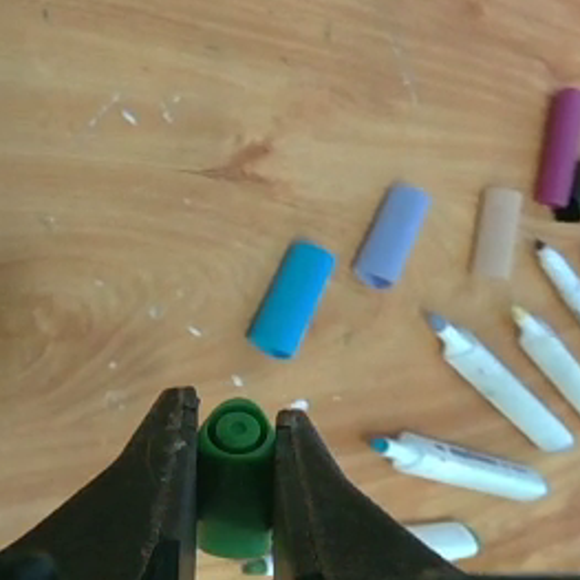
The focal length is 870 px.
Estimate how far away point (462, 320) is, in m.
0.297
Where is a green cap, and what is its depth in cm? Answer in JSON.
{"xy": [237, 433], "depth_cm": 12.9}
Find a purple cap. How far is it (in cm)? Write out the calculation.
Position in the image: (570, 102)
Edge pixels: (551, 206), (572, 89)
Size in the image = √((572 − 551)² + (206 − 89)²) = 119 px
True size ≈ 4.3 cm
Depth = focal length × true size / size in the image = 870 × 4.3 / 119 = 31.4 cm
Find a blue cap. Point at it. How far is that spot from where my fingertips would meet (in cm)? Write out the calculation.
Where the fingertips would meet: at (238, 426), depth ≈ 14.9 cm
Blue cap: at (290, 301), depth ≈ 22.6 cm
Forward = object depth − fingertip depth = 22.6 − 14.9 = 7.7 cm
Right of the fingertips ≈ 1.3 cm
Down from the fingertips ≈ -2.3 cm
Total distance = √(forward² + right² + down²) = √(7.7² + 1.3² + (-2.3)²) = 8.1 cm
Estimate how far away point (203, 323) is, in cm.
21.7
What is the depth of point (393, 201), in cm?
25.4
